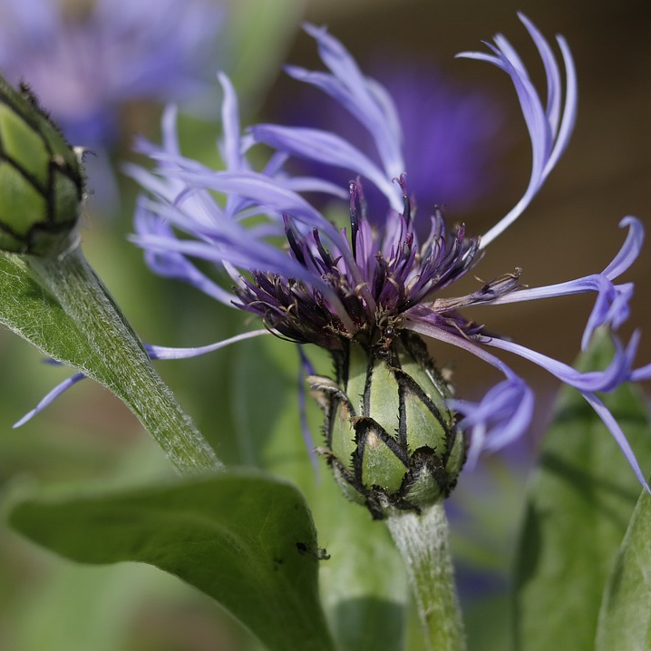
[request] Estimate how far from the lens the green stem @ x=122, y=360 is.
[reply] 14.9 centimetres
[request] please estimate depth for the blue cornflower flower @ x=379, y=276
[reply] 15.8 centimetres
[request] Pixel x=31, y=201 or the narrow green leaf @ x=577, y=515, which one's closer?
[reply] pixel x=31, y=201
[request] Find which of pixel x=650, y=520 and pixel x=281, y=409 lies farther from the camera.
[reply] pixel x=281, y=409
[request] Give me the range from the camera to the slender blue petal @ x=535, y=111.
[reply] 15.9 centimetres
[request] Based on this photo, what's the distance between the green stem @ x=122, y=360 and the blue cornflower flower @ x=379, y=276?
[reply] 2.6 centimetres
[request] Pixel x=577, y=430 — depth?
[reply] 17.5 centimetres
